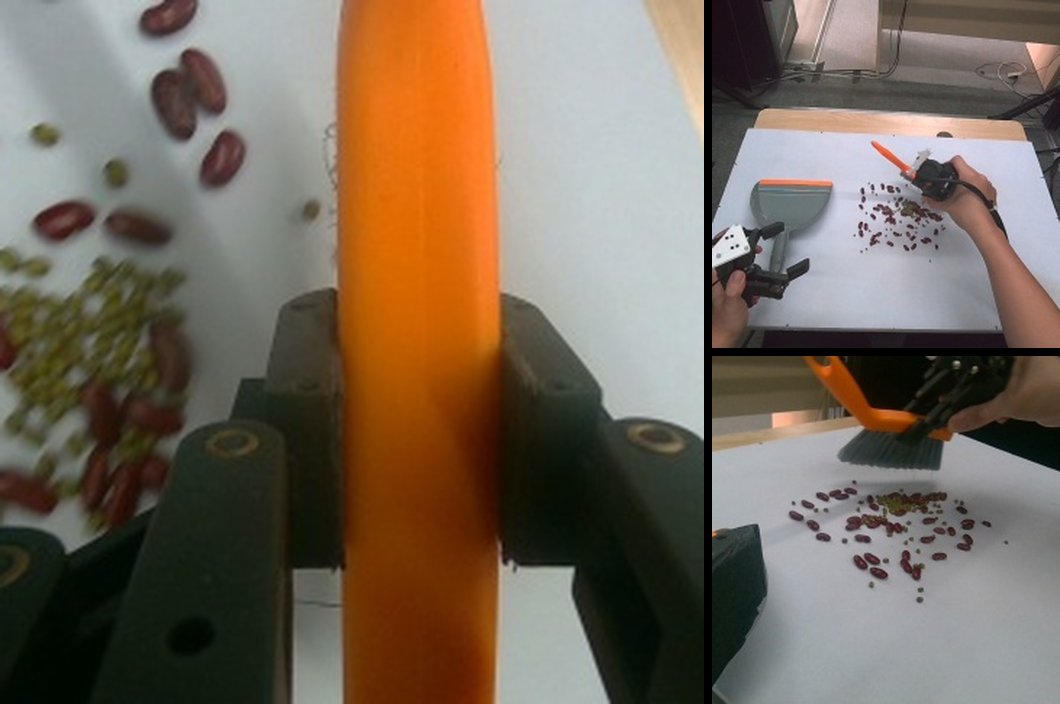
- distance from camera to point column 277, row 505? Answer in cm. Answer in JSON.
- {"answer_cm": 6.1}
- Distance, point column 241, row 157 to the small hand brush near column 418, row 294? Answer in cm. Answer in JSON.
- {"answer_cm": 10.7}
- i need the depth for the small hand brush near column 418, row 294
Answer in cm. Answer in JSON.
- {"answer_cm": 7.6}
- How far does the camera sit from point column 389, row 456? Answer in cm. Answer in JSON.
- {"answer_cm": 7.9}
- Between point column 314, row 151 and point column 277, row 505, how far is it? Answer in cm. Answer in JSON.
- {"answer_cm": 13.7}
- How far away from the viewer does point column 614, row 606 sit? Answer in cm. Answer in JSON.
- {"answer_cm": 7.0}
- Which is closer: point column 314, row 464, point column 241, row 157? Answer in JSON.
- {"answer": "point column 314, row 464"}
- Estimate the true distance between point column 614, row 606 and point column 389, row 456. Answer in cm. Answer in JSON.
- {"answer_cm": 3.0}
